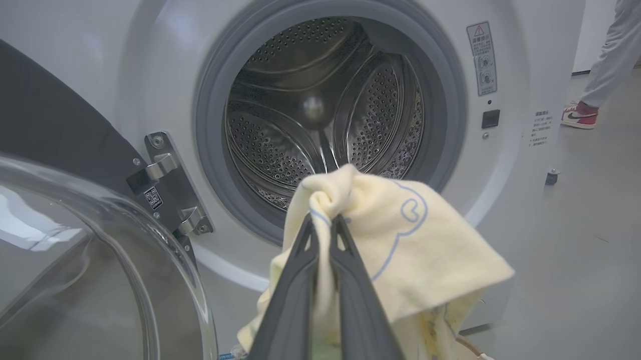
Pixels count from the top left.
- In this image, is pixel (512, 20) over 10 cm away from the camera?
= yep
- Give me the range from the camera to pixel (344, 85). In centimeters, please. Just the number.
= 59.4
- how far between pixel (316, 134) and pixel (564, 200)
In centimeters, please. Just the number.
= 93.5
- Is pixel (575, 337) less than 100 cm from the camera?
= yep
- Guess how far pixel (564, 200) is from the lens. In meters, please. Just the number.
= 0.848
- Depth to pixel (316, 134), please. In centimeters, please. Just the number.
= 63.6
